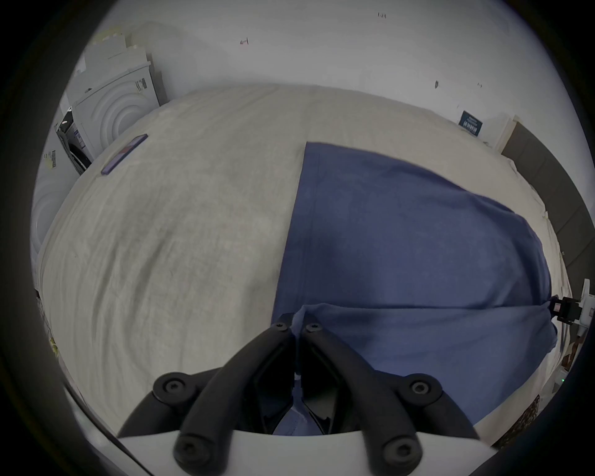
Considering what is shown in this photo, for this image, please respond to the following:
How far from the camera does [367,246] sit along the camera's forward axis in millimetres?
148

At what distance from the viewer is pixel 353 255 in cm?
14.3

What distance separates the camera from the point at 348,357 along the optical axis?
6.2cm

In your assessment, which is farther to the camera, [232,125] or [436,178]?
[232,125]

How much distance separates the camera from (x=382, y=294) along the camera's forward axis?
0.411 ft

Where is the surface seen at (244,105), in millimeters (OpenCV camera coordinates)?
(-139, -346, 358)

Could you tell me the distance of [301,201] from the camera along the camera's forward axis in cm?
17.3

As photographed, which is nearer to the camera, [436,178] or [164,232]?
[164,232]

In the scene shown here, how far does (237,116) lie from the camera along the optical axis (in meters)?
0.306

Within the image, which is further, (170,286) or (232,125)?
(232,125)

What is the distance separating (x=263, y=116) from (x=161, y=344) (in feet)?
1.292

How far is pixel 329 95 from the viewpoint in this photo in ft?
1.437

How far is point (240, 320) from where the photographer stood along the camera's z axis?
115 mm

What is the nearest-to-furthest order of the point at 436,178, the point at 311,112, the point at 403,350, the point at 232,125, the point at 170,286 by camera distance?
the point at 403,350
the point at 170,286
the point at 436,178
the point at 232,125
the point at 311,112

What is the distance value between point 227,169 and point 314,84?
2.759 feet

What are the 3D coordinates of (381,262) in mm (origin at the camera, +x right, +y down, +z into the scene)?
(72, 20, 140)

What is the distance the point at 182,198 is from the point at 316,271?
0.563 ft

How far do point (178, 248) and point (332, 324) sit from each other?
0.152m

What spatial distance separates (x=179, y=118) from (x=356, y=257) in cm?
58.4

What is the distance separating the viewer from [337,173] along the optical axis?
0.644 feet

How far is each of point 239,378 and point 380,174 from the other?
23.6cm

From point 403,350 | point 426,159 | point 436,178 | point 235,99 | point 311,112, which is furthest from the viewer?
point 235,99

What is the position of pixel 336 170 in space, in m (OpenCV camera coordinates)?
(0.047, -0.083, 0.200)
